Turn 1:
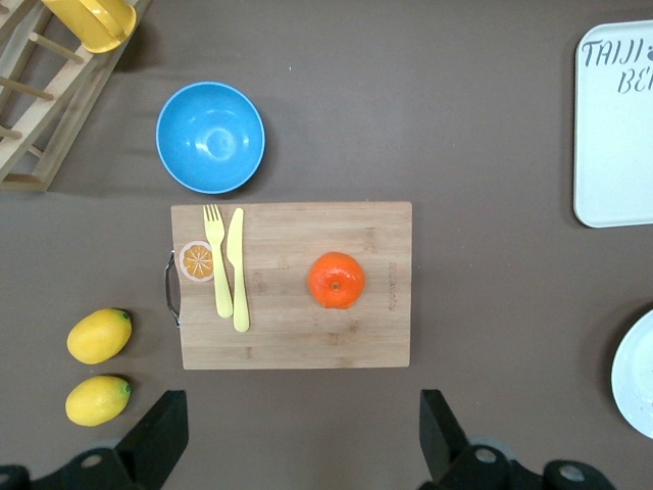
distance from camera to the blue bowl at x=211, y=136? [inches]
20.5 inches
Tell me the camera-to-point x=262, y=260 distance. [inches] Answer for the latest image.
21.5 inches
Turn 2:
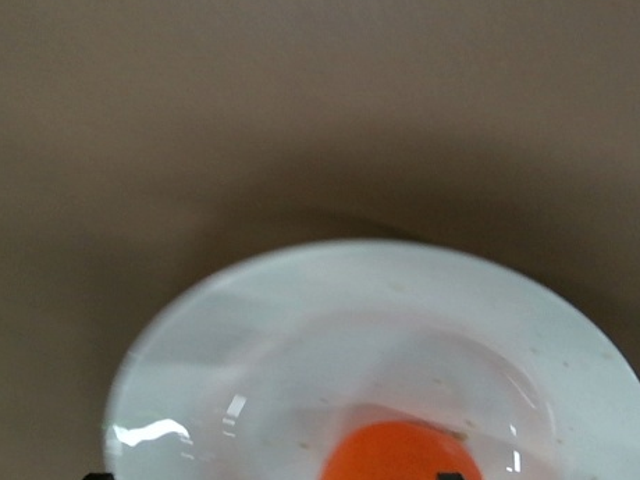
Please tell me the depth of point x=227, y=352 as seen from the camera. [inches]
8.5 inches
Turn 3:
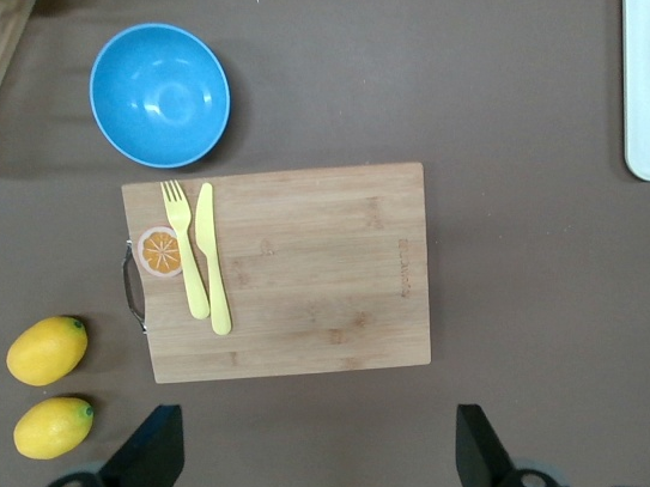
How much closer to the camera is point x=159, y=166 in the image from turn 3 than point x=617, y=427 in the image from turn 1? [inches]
5.0 inches
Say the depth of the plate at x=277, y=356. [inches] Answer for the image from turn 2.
8.7 inches
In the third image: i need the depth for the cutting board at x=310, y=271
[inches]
20.6 inches
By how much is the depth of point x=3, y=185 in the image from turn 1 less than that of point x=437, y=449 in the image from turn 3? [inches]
4.0 inches
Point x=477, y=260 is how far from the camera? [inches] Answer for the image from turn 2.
7.1 inches
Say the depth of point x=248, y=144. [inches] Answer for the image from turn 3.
20.1 inches
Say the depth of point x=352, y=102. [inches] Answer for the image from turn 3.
19.6 inches
